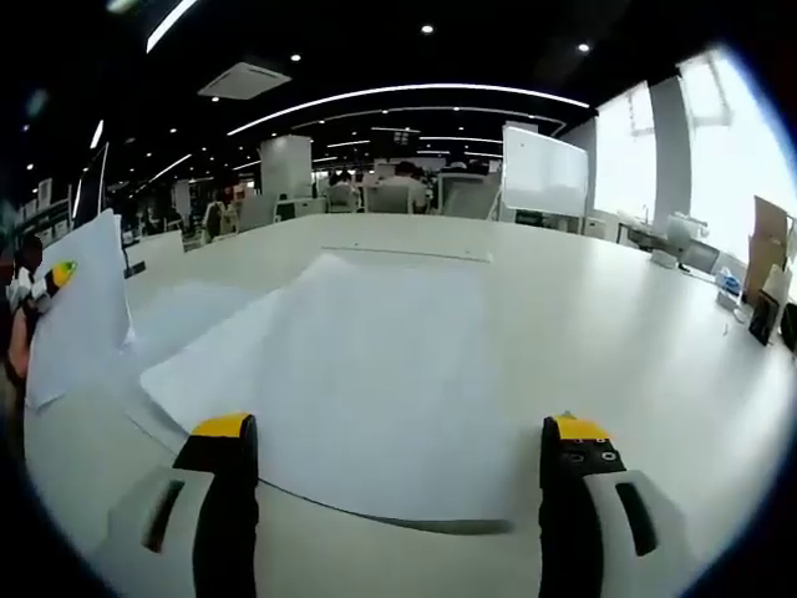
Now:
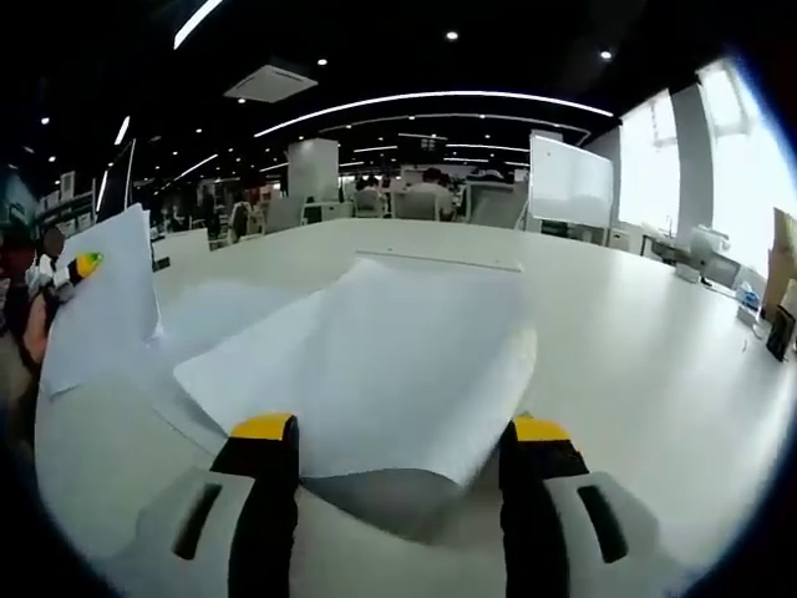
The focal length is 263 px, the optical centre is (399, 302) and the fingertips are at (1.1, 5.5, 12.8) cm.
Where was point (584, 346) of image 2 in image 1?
[558, 335]
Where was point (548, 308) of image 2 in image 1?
[520, 297]
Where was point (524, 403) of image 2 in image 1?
[492, 393]
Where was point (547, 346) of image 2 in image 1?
[518, 337]
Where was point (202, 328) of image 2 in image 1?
[176, 331]
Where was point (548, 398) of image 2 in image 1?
[522, 386]
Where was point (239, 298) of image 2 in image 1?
[212, 299]
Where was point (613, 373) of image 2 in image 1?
[590, 360]
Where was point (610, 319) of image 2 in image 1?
[587, 307]
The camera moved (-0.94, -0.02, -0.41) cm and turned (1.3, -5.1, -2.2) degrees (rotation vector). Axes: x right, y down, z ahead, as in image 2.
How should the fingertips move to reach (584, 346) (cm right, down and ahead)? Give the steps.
Same point in image 1: (558, 335)
Lens distortion: too large to triangulate
Estimated depth ≈ 18.3 cm
Right of the camera ≈ 16.0 cm
Down from the camera ≈ 3.8 cm
From the fingertips = (right, down, depth) - fingertips = (16.0, 3.8, 18.3) - (1.1, 5.5, 12.8) = (14.9, -1.7, 5.5) cm
Between the fingers? no
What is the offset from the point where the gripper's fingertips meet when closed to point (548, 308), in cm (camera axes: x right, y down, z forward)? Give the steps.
Same point in image 1: (520, 297)
Lens distortion: too large to triangulate
Estimated depth ≈ 25.7 cm
Right of the camera ≈ 16.5 cm
Down from the camera ≈ 0.6 cm
From the fingertips = (right, down, depth) - fingertips = (16.5, 0.6, 25.7) - (1.1, 5.5, 12.8) = (15.4, -4.9, 12.9) cm
Between the fingers? no
